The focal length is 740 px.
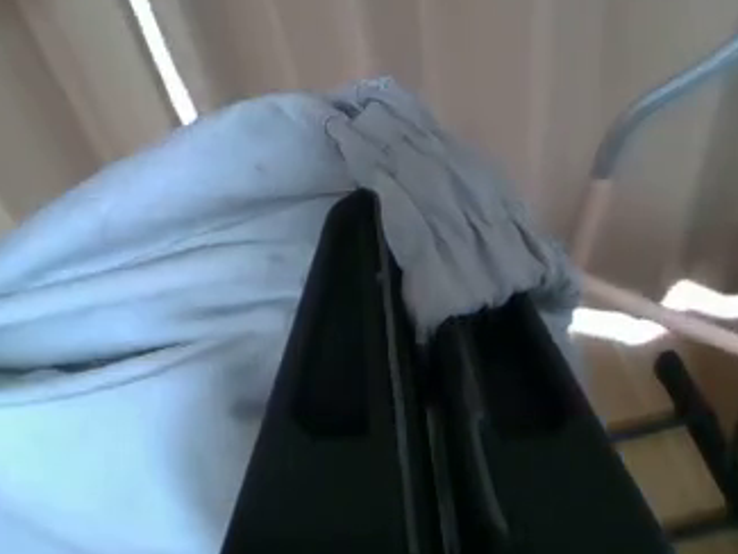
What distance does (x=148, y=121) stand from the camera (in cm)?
77.7

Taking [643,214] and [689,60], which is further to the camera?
[643,214]

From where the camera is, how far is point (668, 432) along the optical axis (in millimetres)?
1183

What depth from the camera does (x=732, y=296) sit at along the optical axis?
129.0cm

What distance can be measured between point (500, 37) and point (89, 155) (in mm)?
474

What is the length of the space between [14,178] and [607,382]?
37.05 inches

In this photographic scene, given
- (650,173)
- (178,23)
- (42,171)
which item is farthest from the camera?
(650,173)

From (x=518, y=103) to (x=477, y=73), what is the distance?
0.06 meters

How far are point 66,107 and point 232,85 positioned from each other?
18.8 centimetres

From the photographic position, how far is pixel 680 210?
107.4cm

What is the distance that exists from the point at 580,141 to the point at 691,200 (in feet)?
0.78

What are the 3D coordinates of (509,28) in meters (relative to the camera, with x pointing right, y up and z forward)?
(0.145, 0.259, 0.768)

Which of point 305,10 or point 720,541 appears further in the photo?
point 720,541

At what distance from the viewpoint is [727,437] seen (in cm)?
114.5

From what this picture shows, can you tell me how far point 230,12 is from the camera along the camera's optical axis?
0.72 meters

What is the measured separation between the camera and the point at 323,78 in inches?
31.46

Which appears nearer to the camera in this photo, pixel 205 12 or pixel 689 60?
pixel 205 12

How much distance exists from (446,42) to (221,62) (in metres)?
0.24

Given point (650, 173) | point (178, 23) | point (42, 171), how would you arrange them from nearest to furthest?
point (178, 23) < point (42, 171) < point (650, 173)

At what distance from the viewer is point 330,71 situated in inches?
30.83

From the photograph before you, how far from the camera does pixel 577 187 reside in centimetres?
100.1

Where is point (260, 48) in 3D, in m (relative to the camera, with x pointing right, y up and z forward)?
(-0.115, 0.240, 0.767)

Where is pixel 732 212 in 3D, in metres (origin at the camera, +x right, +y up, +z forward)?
(0.531, 0.097, 1.108)
